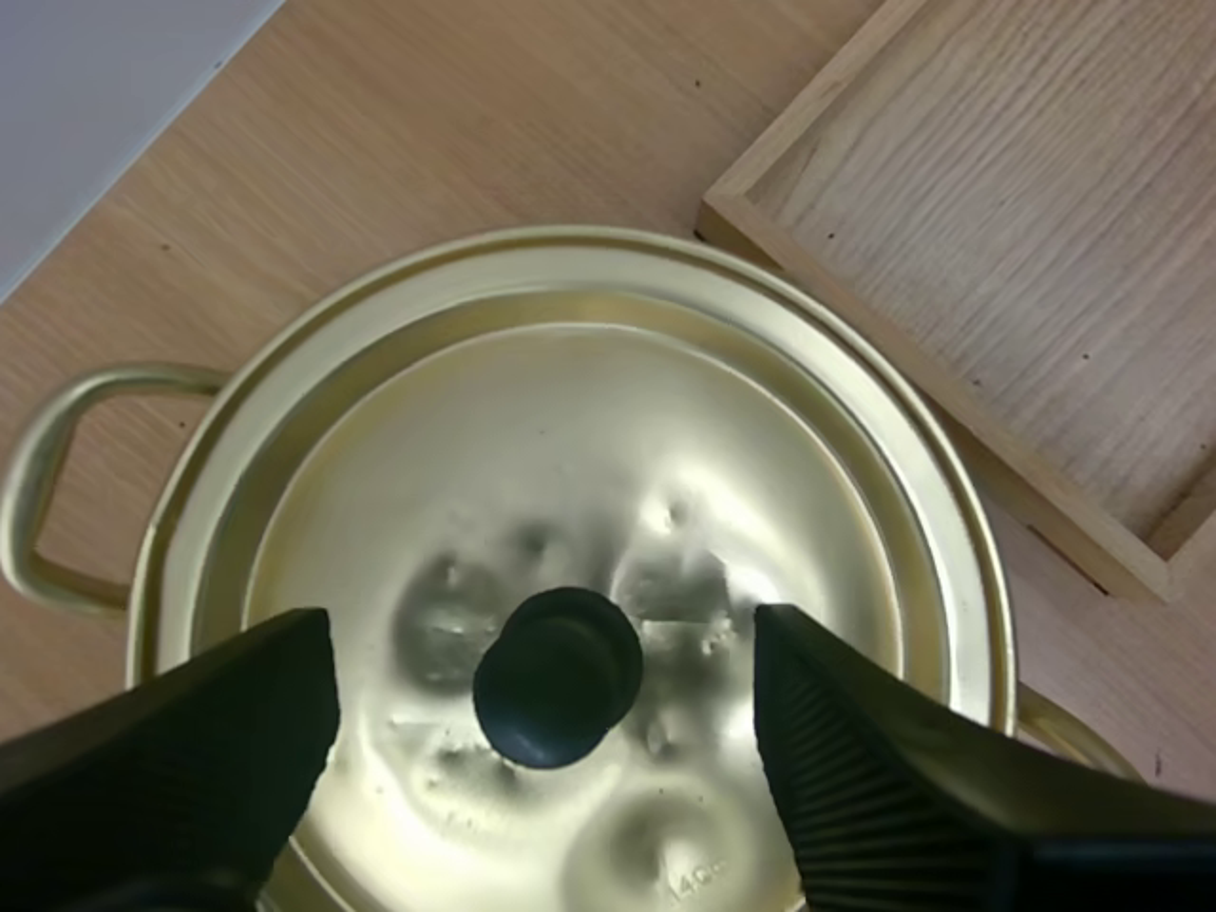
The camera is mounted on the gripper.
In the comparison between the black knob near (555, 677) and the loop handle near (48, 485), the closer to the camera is the black knob.
